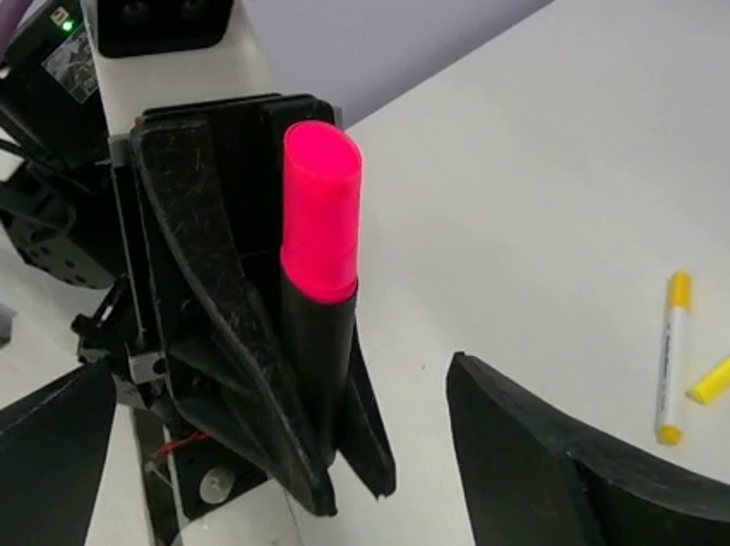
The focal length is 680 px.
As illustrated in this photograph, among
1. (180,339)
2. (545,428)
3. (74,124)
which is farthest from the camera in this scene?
(74,124)

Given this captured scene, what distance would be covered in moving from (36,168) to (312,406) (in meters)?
0.20

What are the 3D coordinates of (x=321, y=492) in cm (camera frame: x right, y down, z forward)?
(-1.2, 5.8, 17.9)

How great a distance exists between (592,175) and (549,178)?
3.4 cm

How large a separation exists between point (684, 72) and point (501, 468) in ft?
1.92

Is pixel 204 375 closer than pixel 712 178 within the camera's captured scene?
Yes

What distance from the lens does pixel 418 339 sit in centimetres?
52.4

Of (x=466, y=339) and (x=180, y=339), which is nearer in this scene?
(x=180, y=339)

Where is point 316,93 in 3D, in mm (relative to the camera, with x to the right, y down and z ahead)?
(-55, -198, 750)

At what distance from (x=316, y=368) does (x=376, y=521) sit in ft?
0.97

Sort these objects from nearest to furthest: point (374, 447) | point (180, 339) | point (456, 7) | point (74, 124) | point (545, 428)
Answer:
point (545, 428)
point (374, 447)
point (180, 339)
point (74, 124)
point (456, 7)

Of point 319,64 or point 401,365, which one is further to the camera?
point 319,64

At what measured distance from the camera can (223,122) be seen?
0.20 metres

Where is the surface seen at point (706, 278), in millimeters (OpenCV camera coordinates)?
(225, 4, 467)

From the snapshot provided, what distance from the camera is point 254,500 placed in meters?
0.49

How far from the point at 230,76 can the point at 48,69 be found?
82 millimetres

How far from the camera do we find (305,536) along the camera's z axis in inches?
17.77

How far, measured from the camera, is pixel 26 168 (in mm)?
301

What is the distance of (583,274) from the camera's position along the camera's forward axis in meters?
0.51

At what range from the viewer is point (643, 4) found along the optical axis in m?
0.69

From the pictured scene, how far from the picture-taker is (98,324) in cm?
43.4

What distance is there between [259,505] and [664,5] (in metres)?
0.59

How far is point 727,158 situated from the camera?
20.65 inches
